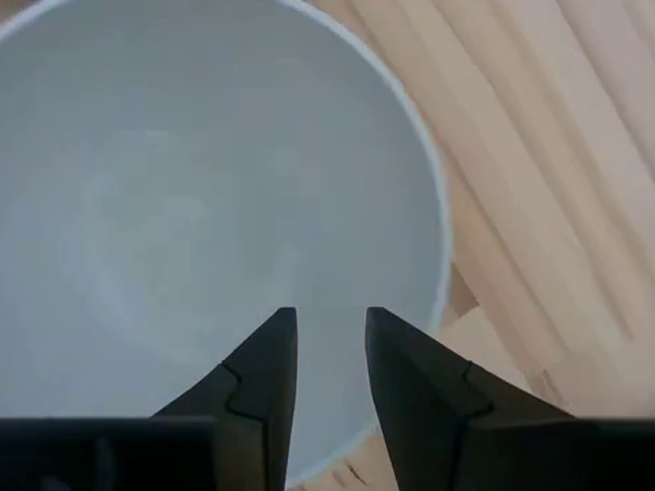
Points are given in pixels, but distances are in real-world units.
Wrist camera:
Question: How far are pixel x=526, y=37 and pixel x=390, y=176 from each other? No need to be exact. Don't use digits.
Answer: one hundred fifty-three millimetres

Question: How far are pixel x=420, y=87 and pixel x=396, y=64 from each other? No need to be exact. Don't use digits.
Answer: eighteen millimetres

Question: How far are pixel x=444, y=32 and pixel x=497, y=438 from each other? No need to be exact. Don't use digits.
Answer: two hundred thirty-five millimetres

